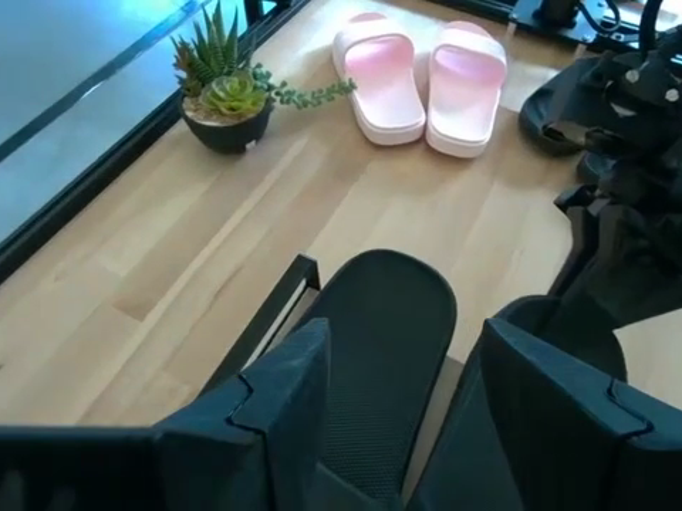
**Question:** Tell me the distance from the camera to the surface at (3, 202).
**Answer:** 1658 mm from the camera.

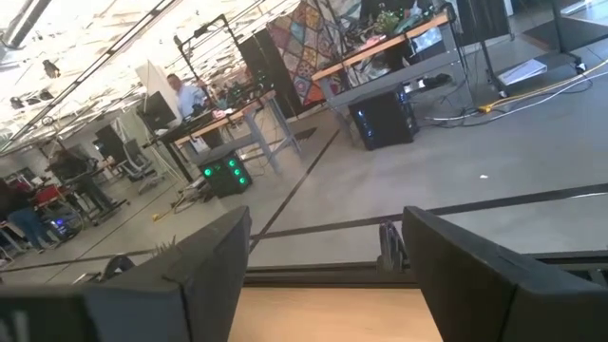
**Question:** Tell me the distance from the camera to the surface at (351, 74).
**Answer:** 2927 mm from the camera.

